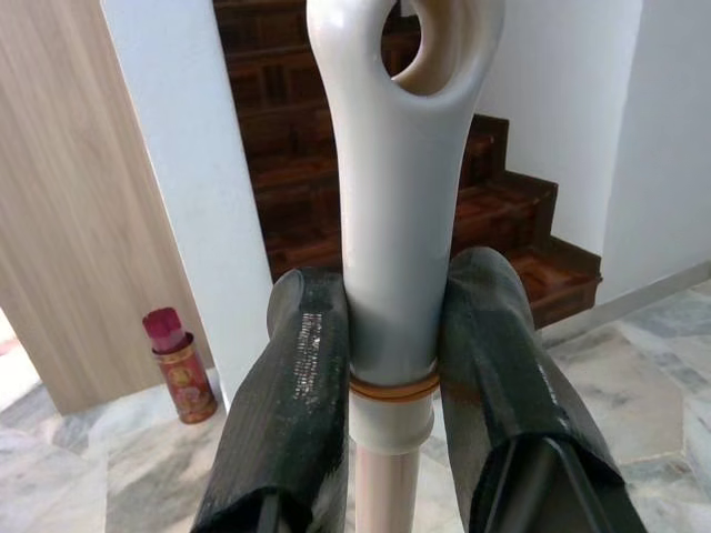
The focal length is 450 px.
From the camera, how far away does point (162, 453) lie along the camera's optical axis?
1123 mm

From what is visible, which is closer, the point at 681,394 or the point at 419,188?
the point at 419,188

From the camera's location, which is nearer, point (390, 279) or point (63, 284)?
point (390, 279)

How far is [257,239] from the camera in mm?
842

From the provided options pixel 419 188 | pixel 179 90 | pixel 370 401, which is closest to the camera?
pixel 419 188

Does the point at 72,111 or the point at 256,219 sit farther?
the point at 72,111

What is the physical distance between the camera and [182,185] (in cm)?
76.6

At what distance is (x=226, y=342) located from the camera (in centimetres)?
89.4

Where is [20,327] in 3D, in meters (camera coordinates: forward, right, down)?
(1.153, -0.867, 0.160)

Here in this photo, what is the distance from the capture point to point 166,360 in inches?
43.95

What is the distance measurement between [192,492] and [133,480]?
6.49 inches

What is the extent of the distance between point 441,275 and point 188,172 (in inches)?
29.79

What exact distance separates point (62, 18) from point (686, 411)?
64.30 inches

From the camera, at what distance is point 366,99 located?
65 millimetres

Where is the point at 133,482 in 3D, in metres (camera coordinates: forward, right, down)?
(1.058, -0.531, 0.510)

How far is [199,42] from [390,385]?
736 mm

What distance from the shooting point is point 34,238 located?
1.087 m

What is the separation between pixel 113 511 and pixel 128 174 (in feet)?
2.530

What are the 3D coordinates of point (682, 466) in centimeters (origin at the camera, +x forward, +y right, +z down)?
(94.9, 67.0, 42.2)

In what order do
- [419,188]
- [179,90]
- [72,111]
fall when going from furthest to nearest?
1. [72,111]
2. [179,90]
3. [419,188]

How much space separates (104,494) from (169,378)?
283 mm

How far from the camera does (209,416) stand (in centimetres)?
121.6

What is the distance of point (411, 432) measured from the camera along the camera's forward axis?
0.338 feet
